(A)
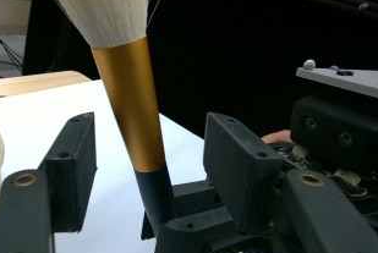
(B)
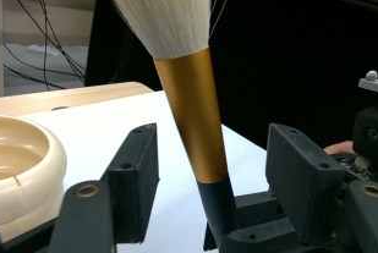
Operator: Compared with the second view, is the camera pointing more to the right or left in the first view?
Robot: right
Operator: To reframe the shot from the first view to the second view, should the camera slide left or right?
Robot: left
